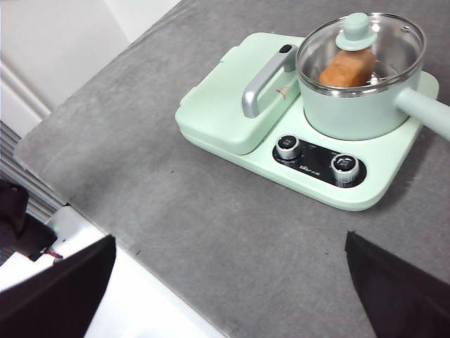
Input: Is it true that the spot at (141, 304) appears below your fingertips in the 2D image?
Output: yes
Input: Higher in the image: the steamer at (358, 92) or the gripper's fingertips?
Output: the steamer at (358, 92)
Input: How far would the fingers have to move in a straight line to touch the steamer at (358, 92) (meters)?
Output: around 0.313 m
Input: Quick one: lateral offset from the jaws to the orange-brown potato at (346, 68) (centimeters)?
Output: right: 14.8 cm
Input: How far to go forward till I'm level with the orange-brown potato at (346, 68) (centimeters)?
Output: around 32.0 cm
